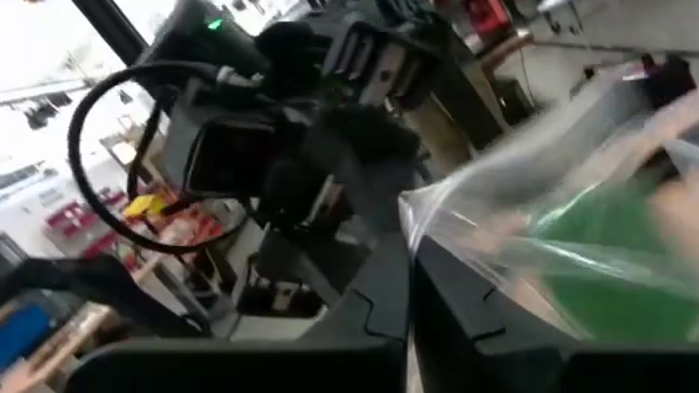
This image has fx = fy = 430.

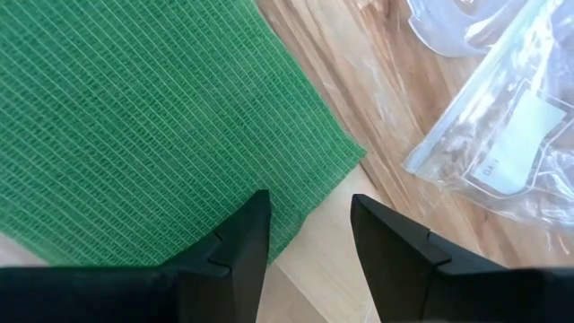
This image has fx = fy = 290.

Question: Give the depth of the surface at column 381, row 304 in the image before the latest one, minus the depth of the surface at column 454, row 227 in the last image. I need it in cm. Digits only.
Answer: -8

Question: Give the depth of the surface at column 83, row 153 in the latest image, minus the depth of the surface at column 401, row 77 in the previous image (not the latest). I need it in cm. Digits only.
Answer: -14

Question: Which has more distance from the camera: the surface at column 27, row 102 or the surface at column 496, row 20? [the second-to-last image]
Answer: surface at column 27, row 102

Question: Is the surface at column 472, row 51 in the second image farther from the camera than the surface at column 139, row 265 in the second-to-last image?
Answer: no

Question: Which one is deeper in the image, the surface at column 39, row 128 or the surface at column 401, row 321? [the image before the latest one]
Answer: surface at column 39, row 128

